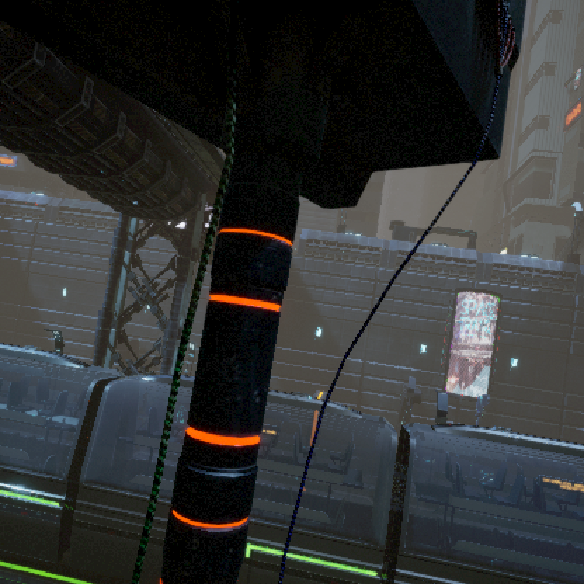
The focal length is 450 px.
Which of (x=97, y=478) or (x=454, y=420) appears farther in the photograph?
(x=454, y=420)

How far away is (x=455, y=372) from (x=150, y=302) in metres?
19.6

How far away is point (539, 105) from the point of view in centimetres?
4827

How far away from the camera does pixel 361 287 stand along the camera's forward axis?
28825mm

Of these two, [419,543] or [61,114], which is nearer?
[61,114]

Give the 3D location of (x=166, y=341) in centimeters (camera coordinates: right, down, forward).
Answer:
(-445, 180, 1596)

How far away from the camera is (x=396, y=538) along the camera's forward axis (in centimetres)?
1115

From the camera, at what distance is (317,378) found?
1122 inches

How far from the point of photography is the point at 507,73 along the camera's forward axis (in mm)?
2421

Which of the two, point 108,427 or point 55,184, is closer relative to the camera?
point 108,427

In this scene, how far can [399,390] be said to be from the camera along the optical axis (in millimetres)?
27832

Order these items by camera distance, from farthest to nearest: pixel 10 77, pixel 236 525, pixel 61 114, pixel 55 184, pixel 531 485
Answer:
pixel 55 184 → pixel 531 485 → pixel 61 114 → pixel 10 77 → pixel 236 525

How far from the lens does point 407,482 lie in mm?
10987

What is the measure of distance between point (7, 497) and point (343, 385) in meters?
19.6

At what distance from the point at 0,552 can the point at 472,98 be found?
1624 centimetres

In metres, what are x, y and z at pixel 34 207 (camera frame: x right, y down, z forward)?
(-18.60, -6.07, 32.73)

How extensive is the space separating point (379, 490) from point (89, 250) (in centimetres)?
2653

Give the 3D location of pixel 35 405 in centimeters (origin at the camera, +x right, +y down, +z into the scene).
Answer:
(-1610, 717, 2823)

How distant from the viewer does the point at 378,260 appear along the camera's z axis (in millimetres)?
29400

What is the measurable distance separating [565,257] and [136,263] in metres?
33.0

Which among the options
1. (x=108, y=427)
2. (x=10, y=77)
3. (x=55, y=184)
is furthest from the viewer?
(x=55, y=184)

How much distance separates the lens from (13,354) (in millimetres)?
13505

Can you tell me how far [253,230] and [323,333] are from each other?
2773 cm
